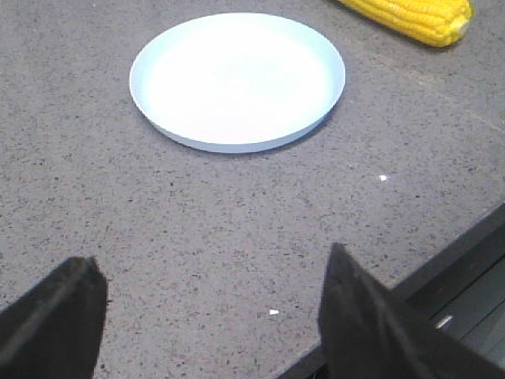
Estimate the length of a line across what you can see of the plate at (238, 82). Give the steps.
Physical span ≈ 17.8 cm
Edges: (130, 83), (343, 83)
Apparent span = 343 - 130 = 213 px
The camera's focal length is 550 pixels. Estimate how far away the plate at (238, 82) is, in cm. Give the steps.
Depth = focal length · physical span / apparent span = 550 · 17.8 / 213 = 46.0 cm
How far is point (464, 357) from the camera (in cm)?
7.9
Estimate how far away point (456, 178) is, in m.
0.396
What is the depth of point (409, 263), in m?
0.350
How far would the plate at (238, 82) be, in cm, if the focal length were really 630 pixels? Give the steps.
Depth = focal length · physical span / apparent span = 630 · 17.8 / 213 = 52.6 cm
